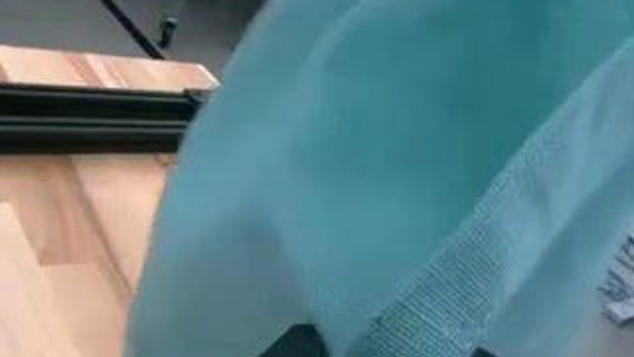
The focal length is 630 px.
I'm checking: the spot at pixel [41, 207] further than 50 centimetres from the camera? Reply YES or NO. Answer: NO.
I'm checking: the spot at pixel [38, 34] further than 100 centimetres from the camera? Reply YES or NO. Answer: YES.
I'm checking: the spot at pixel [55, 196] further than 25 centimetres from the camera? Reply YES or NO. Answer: YES.
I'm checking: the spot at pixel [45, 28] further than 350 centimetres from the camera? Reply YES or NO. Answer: NO.
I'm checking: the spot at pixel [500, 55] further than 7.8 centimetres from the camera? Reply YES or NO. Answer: YES.
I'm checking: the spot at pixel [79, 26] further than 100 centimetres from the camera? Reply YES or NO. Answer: YES.
